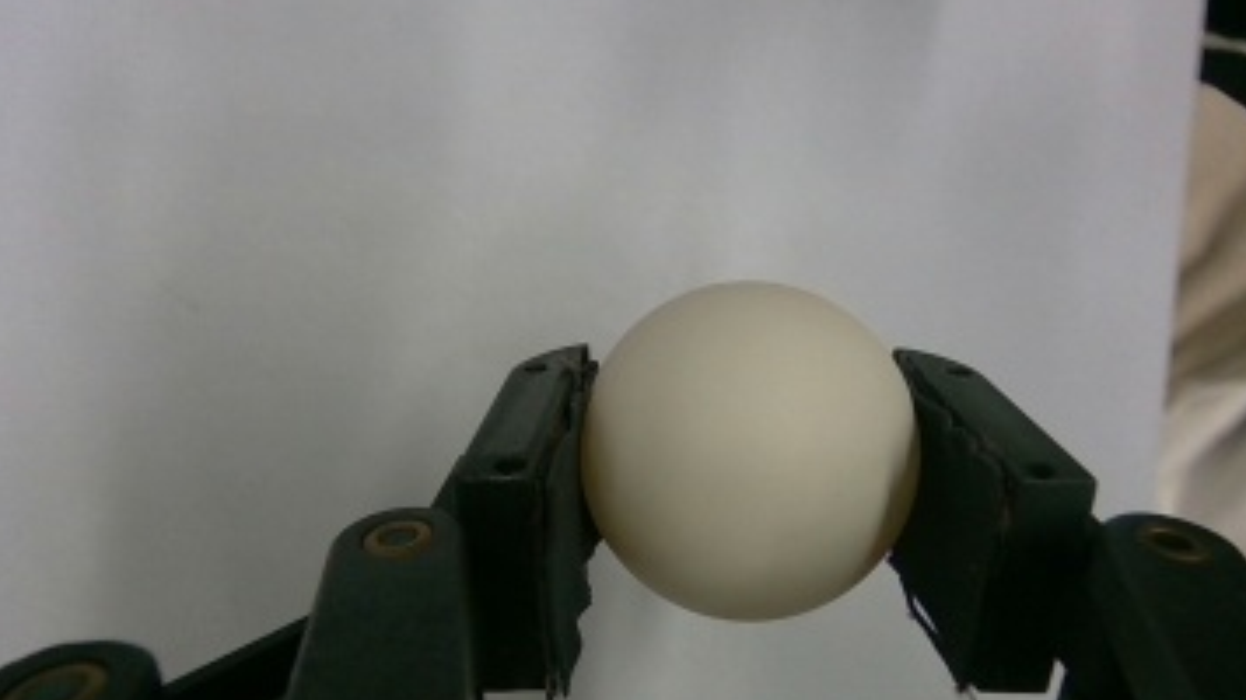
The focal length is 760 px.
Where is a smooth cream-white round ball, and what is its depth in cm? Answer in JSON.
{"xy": [754, 442], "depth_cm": 7.0}
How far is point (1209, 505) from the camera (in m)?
0.22
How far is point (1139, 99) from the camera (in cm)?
18.5
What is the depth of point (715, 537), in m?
0.07
